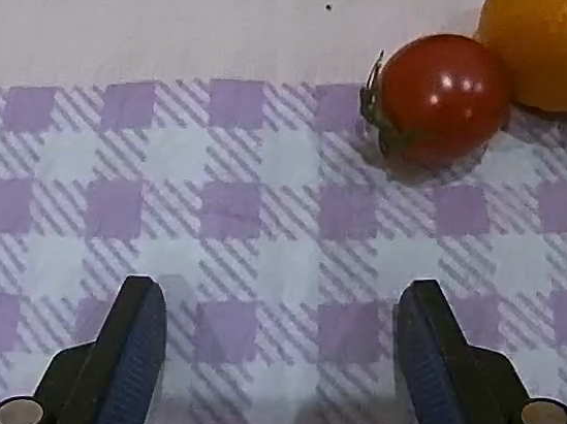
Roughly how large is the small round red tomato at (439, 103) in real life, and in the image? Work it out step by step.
Actual size ~ 2.6 cm
Endpoints: (409, 43), (465, 155)
Apparent size = sqrt((465 - 409)**2 + (155 - 43)**2) = 125 px
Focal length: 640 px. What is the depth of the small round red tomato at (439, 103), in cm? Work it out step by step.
Depth = focal length * actual size / apparent size = 640 * 2.6 / 125 = 13.3 cm
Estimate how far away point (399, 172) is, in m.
0.141
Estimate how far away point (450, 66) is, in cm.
12.6
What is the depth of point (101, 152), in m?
0.143
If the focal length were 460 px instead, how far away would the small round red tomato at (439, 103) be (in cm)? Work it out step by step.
Depth = focal length * actual size / apparent size = 460 * 2.6 / 125 = 9.6 cm
